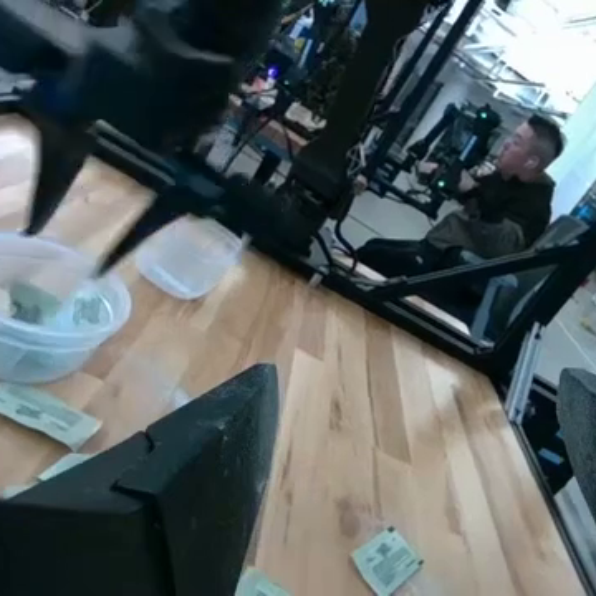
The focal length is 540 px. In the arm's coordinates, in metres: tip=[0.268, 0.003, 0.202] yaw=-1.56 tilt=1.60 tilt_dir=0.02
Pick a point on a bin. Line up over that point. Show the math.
Bin: pixel (28, 307)
Where the gripper would land: below the image
Gap right in the image ~ -0.169 m
Gap up in the image ~ 0.217 m
Image right, in the arm's axes = (cos(yaw), sin(yaw)) = (cos(-1.56), sin(-1.56)) = (0.011, -1.000)
Image up, in the arm's axes = (-sin(yaw), cos(yaw)) = (1.000, 0.011)
Move = gap right * image right + gap up * image up = -0.169 * (0.011, -1.000) + 0.217 * (1.000, 0.011) = (0.215, 0.171) m
Target = tip + move = (0.268, 0.003) + (0.215, 0.171) = (0.483, 0.174) m
Length of the move = sqrt(0.215**2 + 0.171**2) = 0.275 m
Lined up before the move (within 0.02 m)? 0.275 >= 0.02, so no
